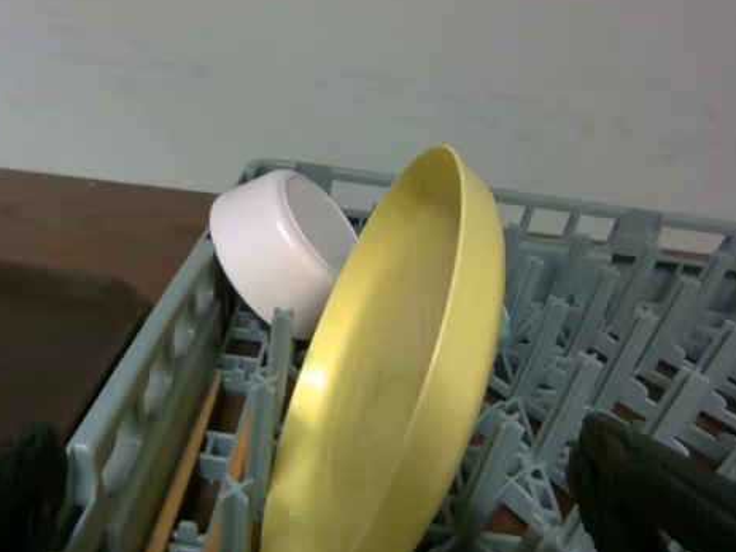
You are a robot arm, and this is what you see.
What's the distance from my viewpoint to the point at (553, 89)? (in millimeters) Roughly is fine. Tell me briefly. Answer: Its depth is about 572 millimetres.
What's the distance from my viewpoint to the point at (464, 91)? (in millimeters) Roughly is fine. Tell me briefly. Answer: Its depth is about 566 millimetres.
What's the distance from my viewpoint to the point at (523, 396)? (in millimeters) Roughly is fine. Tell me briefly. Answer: Its depth is about 358 millimetres.
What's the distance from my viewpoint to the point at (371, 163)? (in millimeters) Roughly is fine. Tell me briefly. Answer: Its depth is about 596 millimetres.
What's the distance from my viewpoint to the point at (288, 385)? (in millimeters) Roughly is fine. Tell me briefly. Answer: Its depth is about 333 millimetres.
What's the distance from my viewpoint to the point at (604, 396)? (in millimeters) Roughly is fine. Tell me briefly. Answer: Its depth is about 358 millimetres.
